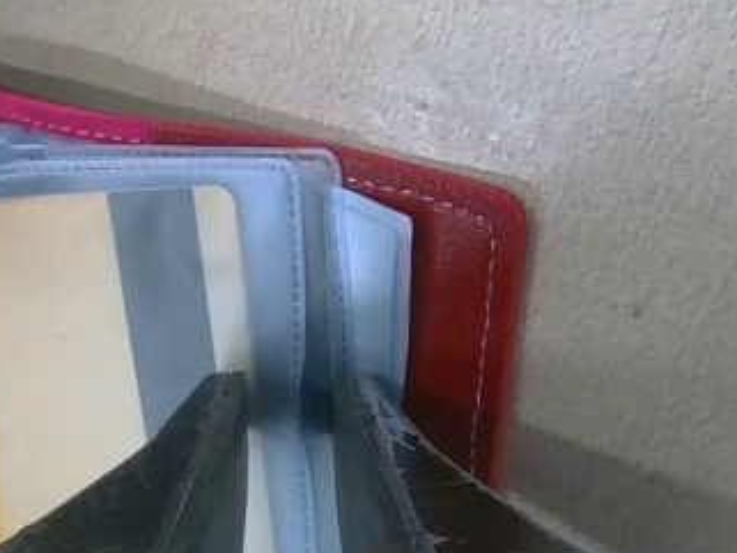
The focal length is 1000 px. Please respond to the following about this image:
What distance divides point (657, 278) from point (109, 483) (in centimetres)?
6.9

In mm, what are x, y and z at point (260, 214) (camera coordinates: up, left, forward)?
(9, 15, 140)

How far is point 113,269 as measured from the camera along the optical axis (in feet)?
0.47

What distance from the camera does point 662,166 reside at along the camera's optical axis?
0.385ft

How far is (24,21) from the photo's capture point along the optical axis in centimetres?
16.8

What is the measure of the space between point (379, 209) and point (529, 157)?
0.02 m

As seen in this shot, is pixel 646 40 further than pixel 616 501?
No

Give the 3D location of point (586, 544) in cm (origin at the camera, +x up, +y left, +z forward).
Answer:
(-3.7, -3.0, 14.3)

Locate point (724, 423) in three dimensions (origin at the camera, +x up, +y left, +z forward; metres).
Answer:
(-0.018, -0.043, 0.125)

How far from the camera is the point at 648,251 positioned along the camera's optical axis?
122 millimetres

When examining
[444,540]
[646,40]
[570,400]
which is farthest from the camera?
[570,400]

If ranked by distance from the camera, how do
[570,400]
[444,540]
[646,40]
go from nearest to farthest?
[444,540]
[646,40]
[570,400]

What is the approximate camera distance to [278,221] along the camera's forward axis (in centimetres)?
14.0

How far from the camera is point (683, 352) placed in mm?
124

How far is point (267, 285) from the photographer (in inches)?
5.63

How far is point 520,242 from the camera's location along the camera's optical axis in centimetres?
13.0

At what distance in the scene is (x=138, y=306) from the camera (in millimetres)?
146

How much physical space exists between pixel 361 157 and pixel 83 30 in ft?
0.19

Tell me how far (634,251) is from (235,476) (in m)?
0.06

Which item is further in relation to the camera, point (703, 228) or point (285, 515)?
point (285, 515)

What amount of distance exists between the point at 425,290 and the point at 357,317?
11 millimetres
